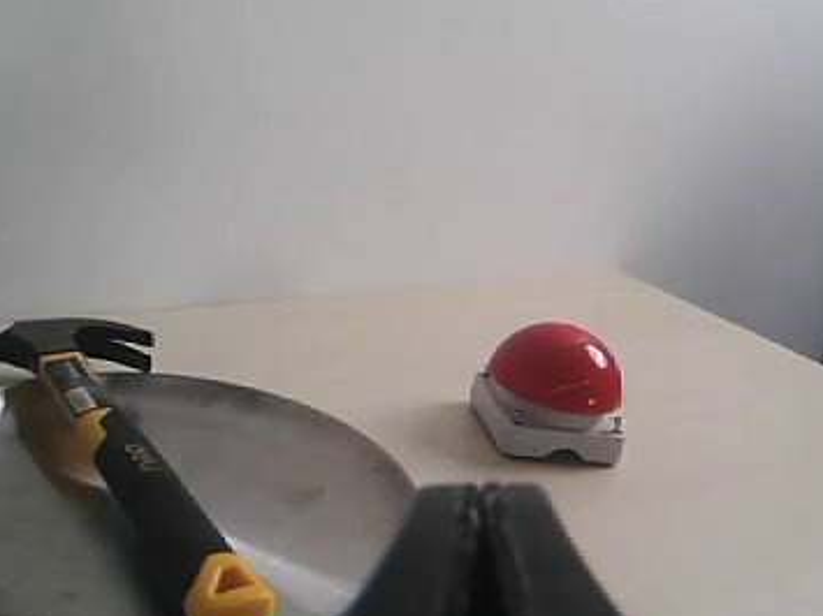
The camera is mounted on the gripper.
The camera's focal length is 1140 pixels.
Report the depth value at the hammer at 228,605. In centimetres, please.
Its depth is about 46.3 centimetres.
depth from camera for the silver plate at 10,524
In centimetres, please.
Maybe 53.0 centimetres.
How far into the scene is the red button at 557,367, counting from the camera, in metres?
Around 0.707 metres.
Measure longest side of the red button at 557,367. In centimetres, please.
That's around 8.2 centimetres.
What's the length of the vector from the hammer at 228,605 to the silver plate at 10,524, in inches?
Close to 5.3 inches.
